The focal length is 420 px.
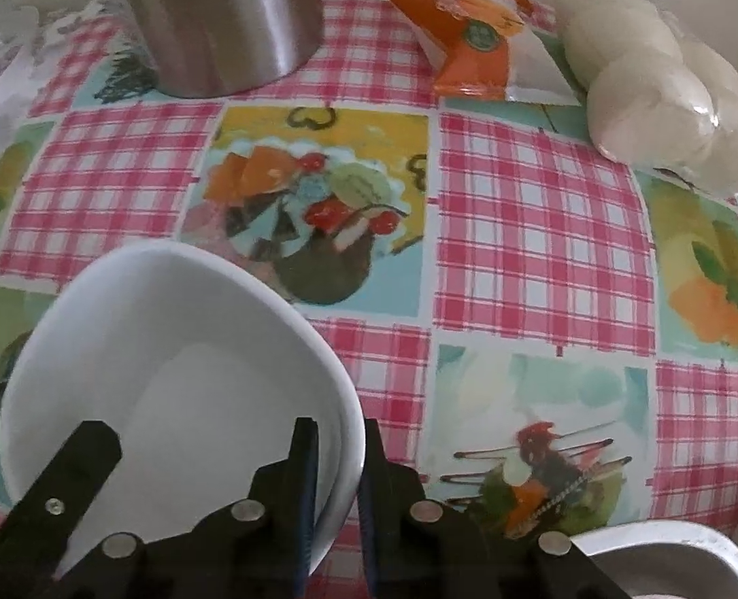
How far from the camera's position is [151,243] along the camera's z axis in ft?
0.359

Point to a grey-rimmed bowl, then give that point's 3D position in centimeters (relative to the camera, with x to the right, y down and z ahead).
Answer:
(656, 549), at (9.3, 7.6, 9.1)

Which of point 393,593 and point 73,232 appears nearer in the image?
point 393,593

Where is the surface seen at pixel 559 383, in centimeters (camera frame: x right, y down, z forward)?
(8.5, 3.6, 16.9)

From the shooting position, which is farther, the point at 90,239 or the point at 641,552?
the point at 90,239

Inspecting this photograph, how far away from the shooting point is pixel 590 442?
16.1 centimetres

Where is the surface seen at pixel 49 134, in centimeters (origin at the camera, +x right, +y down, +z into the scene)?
(-20.9, -11.5, 20.3)

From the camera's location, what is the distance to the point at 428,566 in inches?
2.57

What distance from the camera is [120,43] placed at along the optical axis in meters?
0.235

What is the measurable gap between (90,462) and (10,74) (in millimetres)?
351

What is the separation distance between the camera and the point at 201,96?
0.211m

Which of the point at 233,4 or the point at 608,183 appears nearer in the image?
the point at 233,4

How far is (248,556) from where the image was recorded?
0.066 meters

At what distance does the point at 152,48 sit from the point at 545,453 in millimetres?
286

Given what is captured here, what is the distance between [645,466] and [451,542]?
15.5cm

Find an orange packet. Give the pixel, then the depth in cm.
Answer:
(471, 32), 18.3 cm

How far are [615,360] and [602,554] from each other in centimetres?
10.7

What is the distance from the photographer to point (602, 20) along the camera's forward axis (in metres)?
0.180

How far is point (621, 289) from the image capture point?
0.185 m
